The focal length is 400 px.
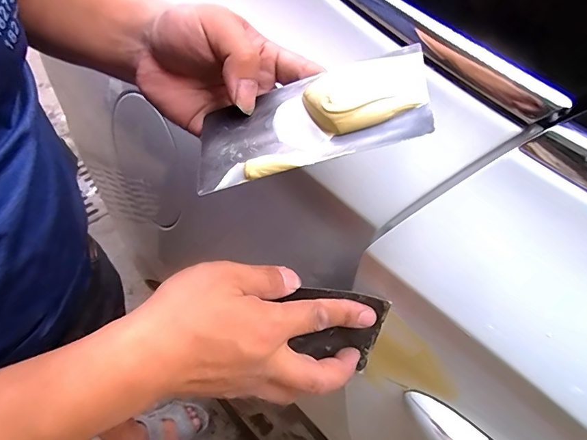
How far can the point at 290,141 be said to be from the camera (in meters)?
0.22

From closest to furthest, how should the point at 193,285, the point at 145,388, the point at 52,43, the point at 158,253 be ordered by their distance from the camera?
the point at 145,388, the point at 193,285, the point at 52,43, the point at 158,253

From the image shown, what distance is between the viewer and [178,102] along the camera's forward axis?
0.860ft

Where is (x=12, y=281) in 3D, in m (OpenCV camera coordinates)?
(-0.188, 0.041, 0.255)

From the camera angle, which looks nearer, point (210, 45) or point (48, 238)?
point (210, 45)

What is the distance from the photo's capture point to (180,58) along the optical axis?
24.2 cm

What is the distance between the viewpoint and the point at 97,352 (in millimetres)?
209

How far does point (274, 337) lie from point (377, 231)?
10.7cm

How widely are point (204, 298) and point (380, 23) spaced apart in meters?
0.23

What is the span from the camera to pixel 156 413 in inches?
39.40

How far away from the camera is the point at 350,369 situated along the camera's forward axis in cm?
27.3

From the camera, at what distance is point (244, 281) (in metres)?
0.25

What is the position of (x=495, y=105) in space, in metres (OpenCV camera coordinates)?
(0.124, -0.071, 0.256)

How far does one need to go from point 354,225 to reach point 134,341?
0.17 metres

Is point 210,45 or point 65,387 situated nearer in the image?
point 65,387

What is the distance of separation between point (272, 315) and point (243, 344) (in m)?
0.03

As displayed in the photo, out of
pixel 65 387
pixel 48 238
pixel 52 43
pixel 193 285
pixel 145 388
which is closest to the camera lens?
pixel 65 387

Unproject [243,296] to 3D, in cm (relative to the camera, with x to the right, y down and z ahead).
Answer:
(-3.1, 4.7, 24.6)

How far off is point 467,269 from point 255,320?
0.13 metres

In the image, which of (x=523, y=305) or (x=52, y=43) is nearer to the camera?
(x=523, y=305)

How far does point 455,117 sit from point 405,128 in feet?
0.24

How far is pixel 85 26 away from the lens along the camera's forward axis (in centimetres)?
28.5

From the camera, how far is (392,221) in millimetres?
287
